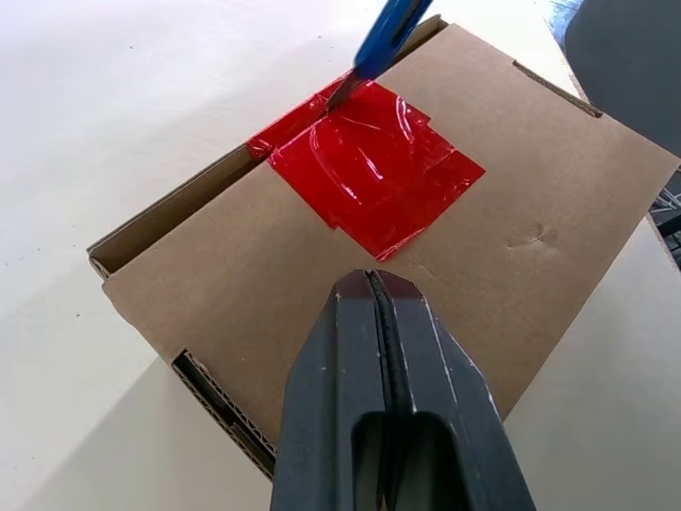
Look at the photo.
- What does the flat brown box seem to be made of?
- Corrugated cardboard.
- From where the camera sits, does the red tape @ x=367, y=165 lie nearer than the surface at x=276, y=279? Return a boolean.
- False
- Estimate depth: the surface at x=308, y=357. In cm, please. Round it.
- Roughly 7 cm
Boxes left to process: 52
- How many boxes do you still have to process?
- I still have 52 boxes to process.
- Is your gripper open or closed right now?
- It looks closed.
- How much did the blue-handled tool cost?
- Can't tell from the photo.
